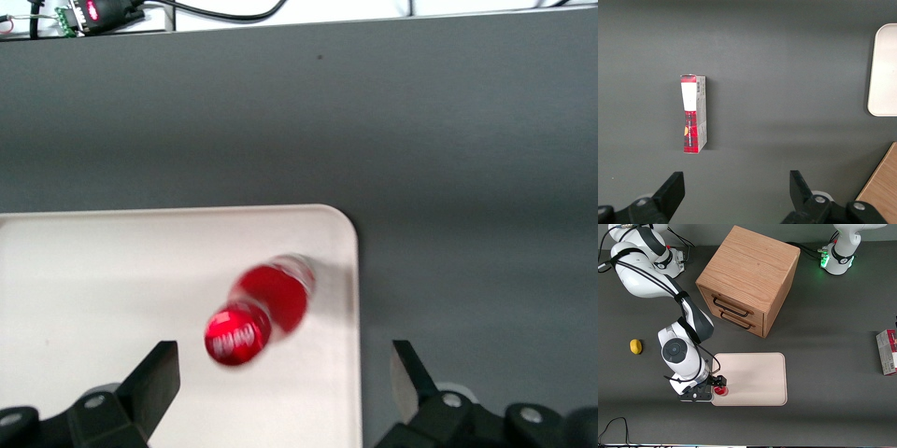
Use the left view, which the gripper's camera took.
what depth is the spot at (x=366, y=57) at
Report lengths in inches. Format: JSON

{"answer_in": 13.7}

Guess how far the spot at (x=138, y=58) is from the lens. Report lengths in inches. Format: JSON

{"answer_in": 14.2}

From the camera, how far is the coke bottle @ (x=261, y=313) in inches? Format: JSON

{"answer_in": 7.8}

